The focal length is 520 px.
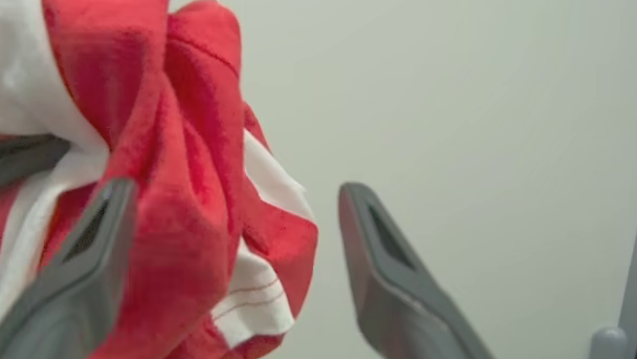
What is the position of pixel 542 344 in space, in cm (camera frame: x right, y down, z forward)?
(29.6, 22.1, 73.3)

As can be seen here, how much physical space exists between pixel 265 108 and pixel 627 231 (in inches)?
18.53

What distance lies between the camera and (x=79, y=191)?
0.126 metres

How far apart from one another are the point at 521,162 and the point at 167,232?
2.054 feet

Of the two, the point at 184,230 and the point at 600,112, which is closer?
the point at 184,230

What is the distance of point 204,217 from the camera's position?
0.109m

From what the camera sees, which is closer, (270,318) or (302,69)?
(270,318)

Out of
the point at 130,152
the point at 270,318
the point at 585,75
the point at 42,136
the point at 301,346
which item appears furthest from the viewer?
the point at 301,346

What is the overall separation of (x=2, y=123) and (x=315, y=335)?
714mm

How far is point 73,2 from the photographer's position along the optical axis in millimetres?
113

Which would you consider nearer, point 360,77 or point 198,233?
point 198,233

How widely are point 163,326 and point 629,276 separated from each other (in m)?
0.712

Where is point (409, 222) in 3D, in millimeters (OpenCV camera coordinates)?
(117, 57, 709)

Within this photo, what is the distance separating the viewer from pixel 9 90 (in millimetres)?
118

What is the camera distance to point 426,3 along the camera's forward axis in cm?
62.7

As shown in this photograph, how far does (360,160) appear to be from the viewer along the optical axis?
69.7 cm

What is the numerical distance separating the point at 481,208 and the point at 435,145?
101 mm

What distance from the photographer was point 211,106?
122mm

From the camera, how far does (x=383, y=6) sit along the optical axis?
0.635 m

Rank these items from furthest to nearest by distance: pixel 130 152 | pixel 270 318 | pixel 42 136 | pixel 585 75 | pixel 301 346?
pixel 301 346
pixel 585 75
pixel 270 318
pixel 42 136
pixel 130 152

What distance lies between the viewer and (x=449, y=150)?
26.56 inches

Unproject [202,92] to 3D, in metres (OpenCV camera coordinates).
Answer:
(-0.028, -0.021, 0.122)

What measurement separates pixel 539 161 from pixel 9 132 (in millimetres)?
638
